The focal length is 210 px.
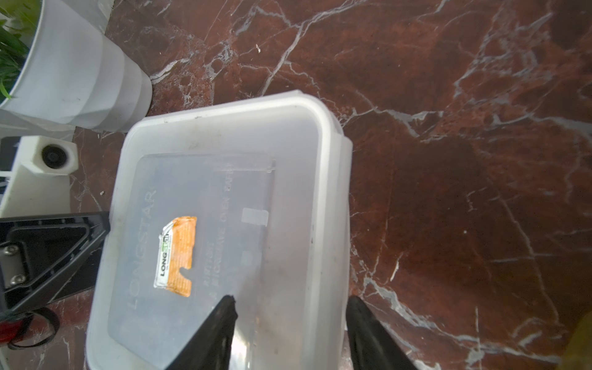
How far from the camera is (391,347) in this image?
0.065m

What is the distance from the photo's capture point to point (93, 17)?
1.462ft

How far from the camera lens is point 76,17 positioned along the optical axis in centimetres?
22.3

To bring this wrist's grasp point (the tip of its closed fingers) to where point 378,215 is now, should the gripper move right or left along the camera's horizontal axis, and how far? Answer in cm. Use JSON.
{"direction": "right", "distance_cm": 6.6}

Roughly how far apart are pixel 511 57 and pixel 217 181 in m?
0.203

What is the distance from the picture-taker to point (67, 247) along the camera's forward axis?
0.534ft

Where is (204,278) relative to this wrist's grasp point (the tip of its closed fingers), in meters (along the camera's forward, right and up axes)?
(0.025, -0.050, 0.001)

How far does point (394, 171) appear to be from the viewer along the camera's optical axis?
0.505 ft

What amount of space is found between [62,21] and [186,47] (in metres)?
0.119

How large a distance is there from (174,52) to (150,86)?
5.8 centimetres

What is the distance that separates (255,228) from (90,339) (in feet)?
0.512

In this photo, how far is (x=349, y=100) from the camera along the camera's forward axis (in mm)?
177

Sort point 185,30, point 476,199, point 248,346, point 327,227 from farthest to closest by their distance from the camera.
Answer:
point 185,30 → point 476,199 → point 248,346 → point 327,227

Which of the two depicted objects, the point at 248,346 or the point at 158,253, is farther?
the point at 158,253

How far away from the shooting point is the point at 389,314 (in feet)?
0.466

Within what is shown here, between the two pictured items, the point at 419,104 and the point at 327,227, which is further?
the point at 419,104

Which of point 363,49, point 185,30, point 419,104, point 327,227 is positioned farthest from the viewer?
point 185,30

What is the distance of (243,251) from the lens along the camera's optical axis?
114 mm

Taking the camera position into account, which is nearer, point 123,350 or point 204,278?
point 204,278

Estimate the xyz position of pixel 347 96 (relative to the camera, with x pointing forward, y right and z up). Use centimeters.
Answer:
(17.8, 5.0, 7.2)

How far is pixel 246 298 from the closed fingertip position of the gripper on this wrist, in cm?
2.7

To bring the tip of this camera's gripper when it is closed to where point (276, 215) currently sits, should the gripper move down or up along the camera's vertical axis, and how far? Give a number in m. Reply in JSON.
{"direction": "up", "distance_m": 0.036}

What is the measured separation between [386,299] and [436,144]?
107mm

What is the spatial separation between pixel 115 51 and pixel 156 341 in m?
0.305

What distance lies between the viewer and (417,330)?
13.4 cm

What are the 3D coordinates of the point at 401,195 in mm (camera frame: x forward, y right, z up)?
(149, 81, -7)

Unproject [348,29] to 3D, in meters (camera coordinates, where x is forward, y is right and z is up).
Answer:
(0.187, 0.054, 0.131)
